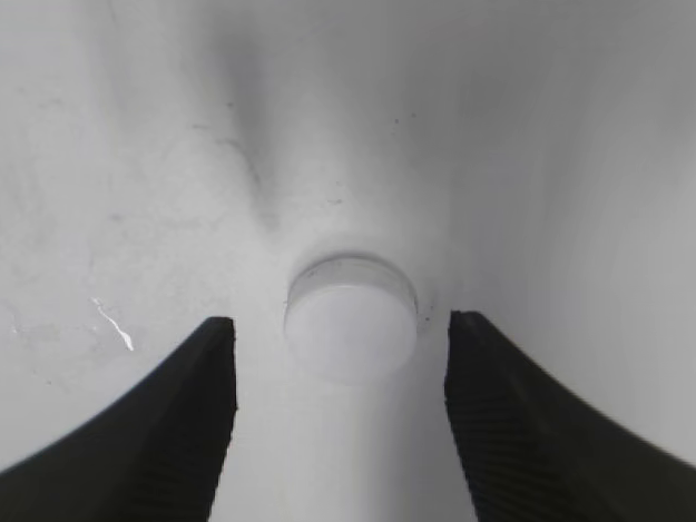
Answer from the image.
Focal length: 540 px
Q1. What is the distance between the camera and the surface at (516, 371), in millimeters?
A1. 93 millimeters.

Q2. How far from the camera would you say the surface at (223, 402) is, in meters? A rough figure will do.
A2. 0.11 meters.

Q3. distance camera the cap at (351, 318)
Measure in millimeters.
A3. 156 millimeters.

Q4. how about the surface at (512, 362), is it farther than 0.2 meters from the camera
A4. No.

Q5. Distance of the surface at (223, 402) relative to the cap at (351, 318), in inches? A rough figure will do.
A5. 2 inches.

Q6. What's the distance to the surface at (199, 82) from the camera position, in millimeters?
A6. 130 millimeters.

